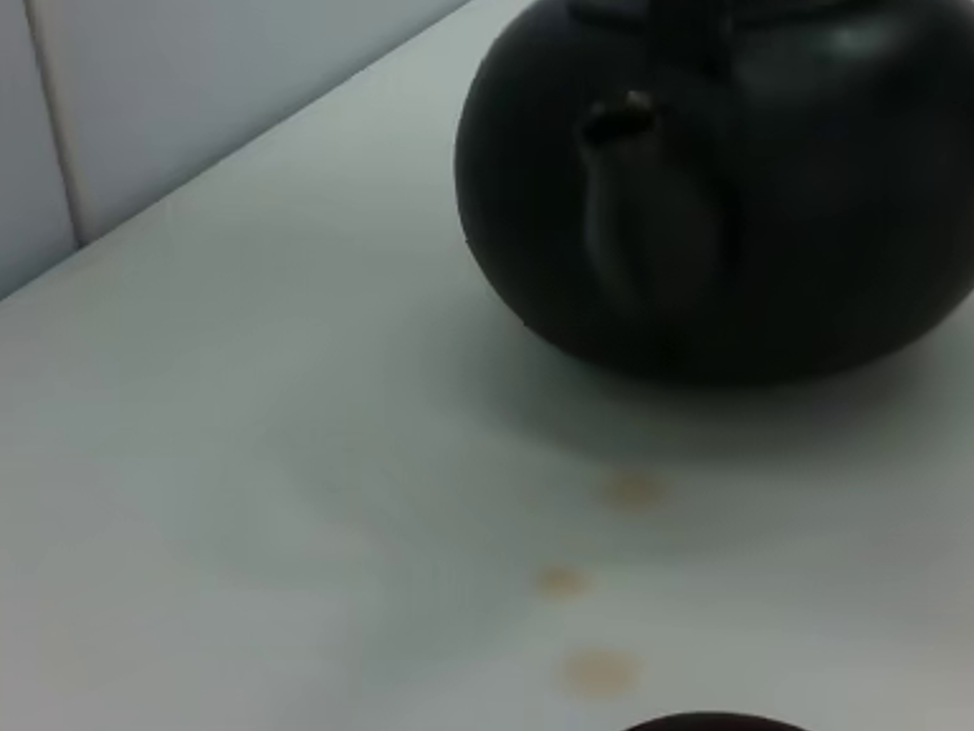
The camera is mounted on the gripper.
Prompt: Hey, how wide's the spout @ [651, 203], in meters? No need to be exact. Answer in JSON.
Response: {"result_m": 0.03}

